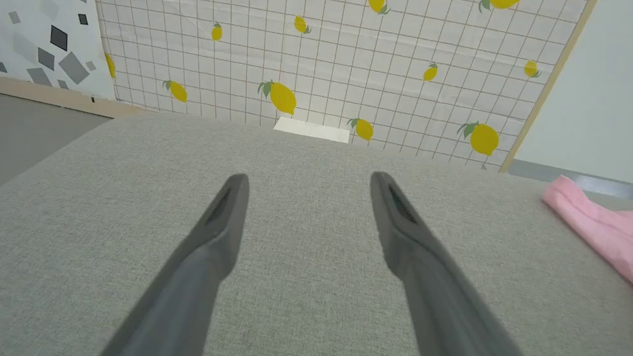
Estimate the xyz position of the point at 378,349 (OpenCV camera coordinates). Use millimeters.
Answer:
(38, 107, 201)

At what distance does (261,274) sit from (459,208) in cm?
21.6

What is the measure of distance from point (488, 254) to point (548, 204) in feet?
0.491

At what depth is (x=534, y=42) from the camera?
735 mm

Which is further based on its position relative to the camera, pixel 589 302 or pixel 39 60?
pixel 39 60

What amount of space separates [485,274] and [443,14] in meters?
0.679

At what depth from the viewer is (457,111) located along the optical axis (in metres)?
0.855

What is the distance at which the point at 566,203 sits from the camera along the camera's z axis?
35.7cm

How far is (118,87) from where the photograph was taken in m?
0.956

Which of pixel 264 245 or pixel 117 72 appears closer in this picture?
pixel 264 245

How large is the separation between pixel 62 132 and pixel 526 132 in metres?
1.406

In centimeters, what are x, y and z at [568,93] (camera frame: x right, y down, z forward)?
(76.6, -25.8, 95.9)

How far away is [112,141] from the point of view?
36.0 centimetres

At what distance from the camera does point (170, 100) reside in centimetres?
96.0

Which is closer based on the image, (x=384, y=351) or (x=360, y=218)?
(x=384, y=351)

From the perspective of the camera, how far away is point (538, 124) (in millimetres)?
1024

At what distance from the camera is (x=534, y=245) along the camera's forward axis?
302mm

